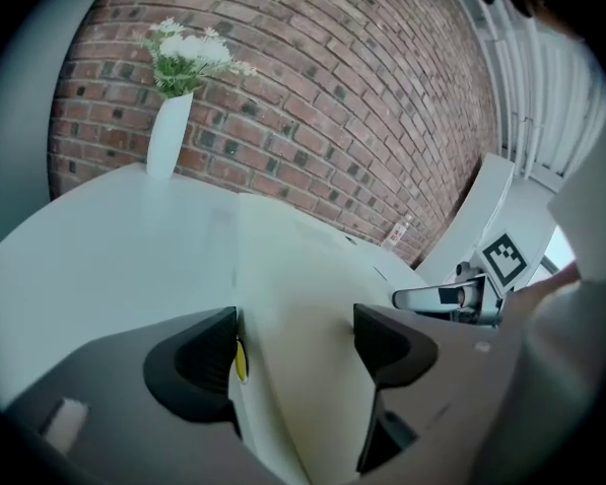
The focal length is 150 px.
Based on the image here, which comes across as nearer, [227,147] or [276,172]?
[227,147]

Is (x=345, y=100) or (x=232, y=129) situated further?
(x=345, y=100)

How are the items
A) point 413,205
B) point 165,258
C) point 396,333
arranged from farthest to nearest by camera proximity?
point 413,205 > point 165,258 > point 396,333

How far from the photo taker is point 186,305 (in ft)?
0.424

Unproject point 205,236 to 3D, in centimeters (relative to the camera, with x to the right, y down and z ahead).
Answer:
(-15.6, -0.8, 22.1)

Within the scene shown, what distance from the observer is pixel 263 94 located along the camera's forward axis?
28.2 cm

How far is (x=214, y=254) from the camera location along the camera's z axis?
0.206 meters

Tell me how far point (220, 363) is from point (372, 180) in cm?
66.0

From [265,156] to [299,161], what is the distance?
0.104 metres

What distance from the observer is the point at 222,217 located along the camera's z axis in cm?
28.9

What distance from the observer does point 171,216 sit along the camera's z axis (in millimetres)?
206

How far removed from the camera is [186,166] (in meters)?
0.320

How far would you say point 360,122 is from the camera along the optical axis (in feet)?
1.311

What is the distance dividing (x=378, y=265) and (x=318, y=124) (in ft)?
1.651

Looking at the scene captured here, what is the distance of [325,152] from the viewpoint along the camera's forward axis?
431 mm

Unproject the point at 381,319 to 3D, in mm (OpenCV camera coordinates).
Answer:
(39, 39, 69)

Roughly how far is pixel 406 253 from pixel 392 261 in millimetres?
516
